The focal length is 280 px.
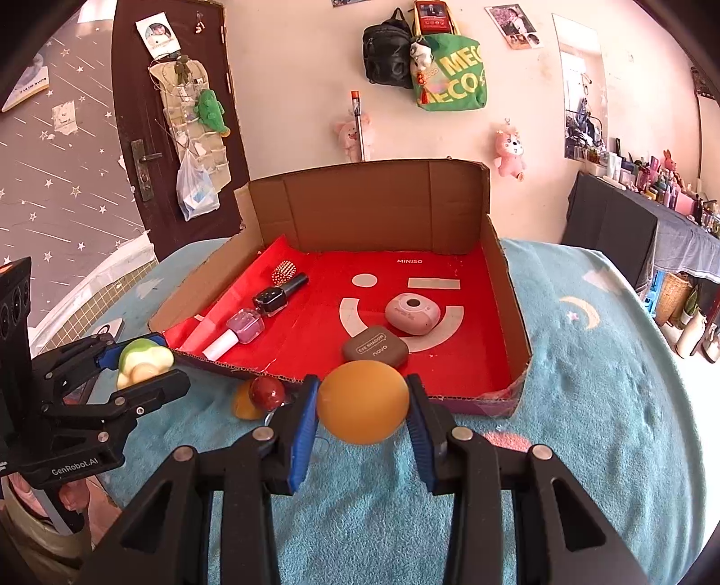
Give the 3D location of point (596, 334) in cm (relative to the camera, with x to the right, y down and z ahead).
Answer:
(26.3, 2.4, 22.5)

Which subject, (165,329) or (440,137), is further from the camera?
(440,137)

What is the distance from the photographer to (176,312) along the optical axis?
0.280 m

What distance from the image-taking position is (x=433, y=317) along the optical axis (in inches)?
10.00

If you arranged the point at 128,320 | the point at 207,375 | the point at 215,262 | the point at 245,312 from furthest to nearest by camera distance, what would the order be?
the point at 128,320 > the point at 215,262 > the point at 245,312 > the point at 207,375

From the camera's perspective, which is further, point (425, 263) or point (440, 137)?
point (440, 137)

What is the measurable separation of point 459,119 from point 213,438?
142.7 cm

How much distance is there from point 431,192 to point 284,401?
0.982 ft

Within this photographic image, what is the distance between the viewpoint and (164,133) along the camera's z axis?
731mm

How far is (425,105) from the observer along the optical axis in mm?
908

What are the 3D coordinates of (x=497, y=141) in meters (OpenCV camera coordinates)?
(0.636, -0.798, 0.987)

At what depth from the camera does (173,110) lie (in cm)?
71.3

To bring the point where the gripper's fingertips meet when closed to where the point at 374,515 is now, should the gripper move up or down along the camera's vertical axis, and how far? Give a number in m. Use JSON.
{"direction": "down", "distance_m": 0.095}

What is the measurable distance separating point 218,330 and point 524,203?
148.6cm

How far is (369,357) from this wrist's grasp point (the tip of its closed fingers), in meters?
0.096

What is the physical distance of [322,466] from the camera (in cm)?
17.5

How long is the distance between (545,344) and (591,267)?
0.772 feet

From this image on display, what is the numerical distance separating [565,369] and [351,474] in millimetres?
212

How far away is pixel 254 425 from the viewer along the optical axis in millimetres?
206

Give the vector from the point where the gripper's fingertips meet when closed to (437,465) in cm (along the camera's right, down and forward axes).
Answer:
(2.1, 0.7, -6.1)

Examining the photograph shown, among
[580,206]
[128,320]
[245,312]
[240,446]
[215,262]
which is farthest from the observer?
[580,206]

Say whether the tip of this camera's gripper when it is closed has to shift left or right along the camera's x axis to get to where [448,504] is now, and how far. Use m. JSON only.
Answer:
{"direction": "right", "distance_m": 0.056}

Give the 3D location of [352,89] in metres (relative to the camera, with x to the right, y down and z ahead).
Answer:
(-0.040, -1.066, 1.003)

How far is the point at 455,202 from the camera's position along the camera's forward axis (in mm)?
327

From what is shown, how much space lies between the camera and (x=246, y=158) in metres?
1.314

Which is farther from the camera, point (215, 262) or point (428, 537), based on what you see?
point (215, 262)

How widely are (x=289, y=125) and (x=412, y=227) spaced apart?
1.260 metres
